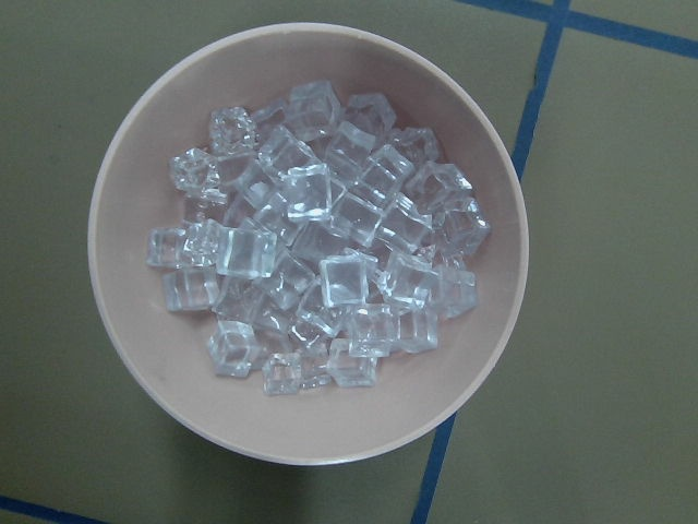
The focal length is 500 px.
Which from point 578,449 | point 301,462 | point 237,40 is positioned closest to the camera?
point 237,40

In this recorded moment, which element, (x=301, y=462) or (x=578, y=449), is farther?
(x=578, y=449)

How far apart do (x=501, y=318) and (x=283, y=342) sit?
12.0 centimetres

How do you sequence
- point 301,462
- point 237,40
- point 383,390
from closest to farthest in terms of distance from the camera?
point 237,40 < point 301,462 < point 383,390

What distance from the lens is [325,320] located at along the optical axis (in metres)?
0.276

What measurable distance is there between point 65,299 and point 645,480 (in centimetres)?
40.6

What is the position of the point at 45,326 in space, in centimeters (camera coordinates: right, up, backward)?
(-20.5, -4.5, -33.8)

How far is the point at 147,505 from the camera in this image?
34.9 cm

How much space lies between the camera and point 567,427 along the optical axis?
0.335 meters

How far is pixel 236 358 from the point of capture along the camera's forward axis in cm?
28.4

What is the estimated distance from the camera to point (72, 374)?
34.1cm

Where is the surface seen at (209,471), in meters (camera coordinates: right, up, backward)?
(-0.096, -0.144, -0.345)

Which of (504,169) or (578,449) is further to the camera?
(578,449)

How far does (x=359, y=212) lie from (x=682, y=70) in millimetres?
220

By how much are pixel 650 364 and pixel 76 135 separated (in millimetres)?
399

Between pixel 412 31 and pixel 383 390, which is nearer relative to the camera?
pixel 383 390

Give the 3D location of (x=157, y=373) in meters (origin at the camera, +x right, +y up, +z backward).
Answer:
(-0.096, -0.056, -0.250)

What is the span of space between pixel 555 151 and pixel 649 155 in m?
0.058

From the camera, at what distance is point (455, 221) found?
0.875 feet

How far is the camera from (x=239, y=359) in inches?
11.19

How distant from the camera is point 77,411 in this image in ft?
1.129

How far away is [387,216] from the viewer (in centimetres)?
26.7

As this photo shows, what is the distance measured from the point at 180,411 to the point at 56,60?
0.237 metres
